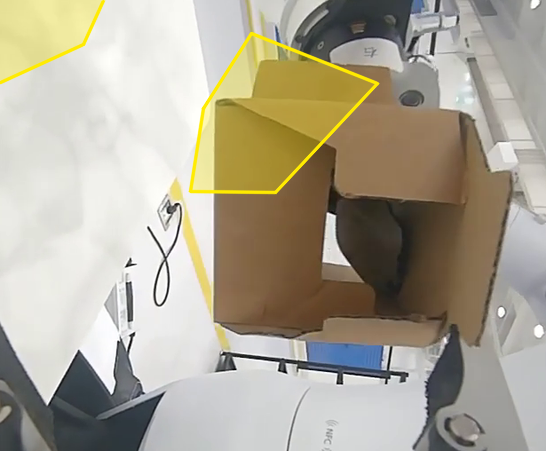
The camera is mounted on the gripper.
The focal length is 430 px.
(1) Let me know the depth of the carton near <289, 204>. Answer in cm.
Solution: 14 cm
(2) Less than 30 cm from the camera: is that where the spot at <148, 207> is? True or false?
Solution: false
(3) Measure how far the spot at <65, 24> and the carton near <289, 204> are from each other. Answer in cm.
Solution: 33 cm
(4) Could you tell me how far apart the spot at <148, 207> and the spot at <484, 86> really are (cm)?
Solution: 702 cm
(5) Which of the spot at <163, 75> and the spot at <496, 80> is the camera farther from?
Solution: the spot at <496, 80>
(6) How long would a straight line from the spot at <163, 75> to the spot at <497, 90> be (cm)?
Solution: 697 cm
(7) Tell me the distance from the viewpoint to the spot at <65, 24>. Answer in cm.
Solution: 37 cm
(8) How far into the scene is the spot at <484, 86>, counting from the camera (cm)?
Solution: 652 cm
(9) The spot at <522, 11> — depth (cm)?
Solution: 673 cm
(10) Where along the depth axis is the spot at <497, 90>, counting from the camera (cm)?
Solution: 648 cm
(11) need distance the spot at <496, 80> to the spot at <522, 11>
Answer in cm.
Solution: 110 cm
